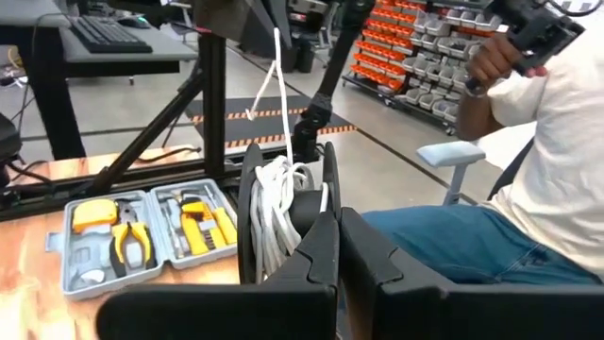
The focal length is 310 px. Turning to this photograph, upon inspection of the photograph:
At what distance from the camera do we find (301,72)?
177.92 inches

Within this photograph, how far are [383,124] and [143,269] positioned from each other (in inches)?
120.38

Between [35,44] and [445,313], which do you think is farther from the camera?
[35,44]

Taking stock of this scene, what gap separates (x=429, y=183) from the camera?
2282 mm

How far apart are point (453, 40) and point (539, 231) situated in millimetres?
2966

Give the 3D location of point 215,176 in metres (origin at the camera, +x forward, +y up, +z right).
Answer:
(0.672, -0.007, -0.195)

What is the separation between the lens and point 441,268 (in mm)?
658

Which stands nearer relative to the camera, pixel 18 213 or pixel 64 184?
pixel 18 213

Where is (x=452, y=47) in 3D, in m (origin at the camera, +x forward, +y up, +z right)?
(3.033, 1.252, 1.480)

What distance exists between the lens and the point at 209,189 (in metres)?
0.625

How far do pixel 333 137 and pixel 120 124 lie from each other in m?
1.776

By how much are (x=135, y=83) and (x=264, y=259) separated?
3.820m

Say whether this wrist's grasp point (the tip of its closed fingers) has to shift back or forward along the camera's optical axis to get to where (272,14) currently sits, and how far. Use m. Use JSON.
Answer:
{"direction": "forward", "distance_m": 0.105}

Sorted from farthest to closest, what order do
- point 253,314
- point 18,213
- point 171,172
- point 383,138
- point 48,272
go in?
point 383,138 > point 171,172 > point 18,213 > point 48,272 > point 253,314

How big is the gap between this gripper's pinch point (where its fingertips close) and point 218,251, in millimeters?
419

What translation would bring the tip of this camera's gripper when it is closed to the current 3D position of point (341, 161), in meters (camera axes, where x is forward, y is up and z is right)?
(2.285, 0.105, 0.276)

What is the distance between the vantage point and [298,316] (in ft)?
0.113

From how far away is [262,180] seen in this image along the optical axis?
0.120 metres

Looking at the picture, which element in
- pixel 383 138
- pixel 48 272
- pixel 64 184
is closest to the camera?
pixel 48 272

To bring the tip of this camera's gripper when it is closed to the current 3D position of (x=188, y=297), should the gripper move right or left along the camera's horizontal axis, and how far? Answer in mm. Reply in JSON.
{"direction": "left", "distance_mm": 23}

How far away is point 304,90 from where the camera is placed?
3822 millimetres

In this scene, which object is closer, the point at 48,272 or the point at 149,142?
the point at 48,272

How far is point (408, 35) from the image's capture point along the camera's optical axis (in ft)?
10.948

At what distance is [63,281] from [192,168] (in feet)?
1.090

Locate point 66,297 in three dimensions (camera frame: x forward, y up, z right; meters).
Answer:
(0.405, -0.166, -0.319)

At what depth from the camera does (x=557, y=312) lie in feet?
0.113

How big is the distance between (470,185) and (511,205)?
69.77 inches
